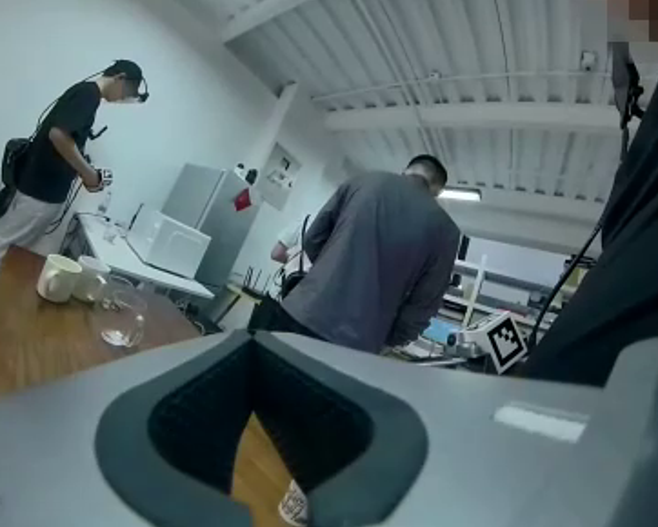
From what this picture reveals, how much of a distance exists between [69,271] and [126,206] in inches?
64.85

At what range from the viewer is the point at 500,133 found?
2400mm

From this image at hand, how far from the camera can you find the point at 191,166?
1853 mm

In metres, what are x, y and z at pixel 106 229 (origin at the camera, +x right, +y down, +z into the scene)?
(-1.235, -0.132, 1.212)

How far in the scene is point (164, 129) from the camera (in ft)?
5.708

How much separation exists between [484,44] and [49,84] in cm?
309.1

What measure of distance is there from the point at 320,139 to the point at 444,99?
145.5 centimetres

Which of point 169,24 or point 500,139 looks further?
point 500,139

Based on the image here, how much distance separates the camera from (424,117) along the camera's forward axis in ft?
7.678

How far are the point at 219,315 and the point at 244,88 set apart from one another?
86.60 inches

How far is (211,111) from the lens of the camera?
2.030 m

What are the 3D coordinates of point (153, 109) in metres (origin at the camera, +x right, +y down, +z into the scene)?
(-1.338, -1.176, 1.608)

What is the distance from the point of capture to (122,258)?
1.013 m

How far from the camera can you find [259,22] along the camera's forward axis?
1591 millimetres

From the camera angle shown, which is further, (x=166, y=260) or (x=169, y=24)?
(x=169, y=24)

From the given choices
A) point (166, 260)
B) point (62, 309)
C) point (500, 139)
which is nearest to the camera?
point (62, 309)

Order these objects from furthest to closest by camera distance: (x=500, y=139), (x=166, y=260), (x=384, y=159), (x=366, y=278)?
(x=384, y=159) → (x=500, y=139) → (x=166, y=260) → (x=366, y=278)

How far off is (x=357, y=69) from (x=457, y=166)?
1750mm

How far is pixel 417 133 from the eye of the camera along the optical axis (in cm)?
287.7

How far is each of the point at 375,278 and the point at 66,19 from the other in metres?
2.500

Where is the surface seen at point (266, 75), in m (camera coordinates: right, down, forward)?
(-0.576, -1.974, 2.399)

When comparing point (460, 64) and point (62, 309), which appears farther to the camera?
point (460, 64)

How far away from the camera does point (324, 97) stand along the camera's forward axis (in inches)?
103.53
